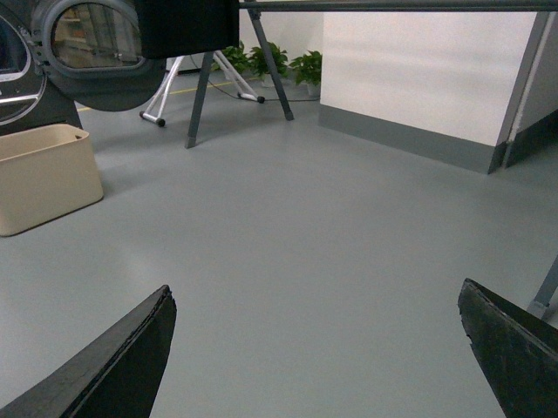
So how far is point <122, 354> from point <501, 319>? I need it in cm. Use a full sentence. The distance from point <122, 354> to point <501, 319> is 8.6 cm.
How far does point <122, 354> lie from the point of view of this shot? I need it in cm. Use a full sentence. Point <122, 354> sits 7.2 cm from the camera.
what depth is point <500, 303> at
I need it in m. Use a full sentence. Point <500, 303> lies at roughly 0.086 m from the camera.
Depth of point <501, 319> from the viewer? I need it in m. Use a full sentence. The z-distance from the camera to point <501, 319> is 0.081 m.
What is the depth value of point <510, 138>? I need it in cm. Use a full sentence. The estimated depth of point <510, 138> from the camera is 139.3 cm.
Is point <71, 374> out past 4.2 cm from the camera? yes
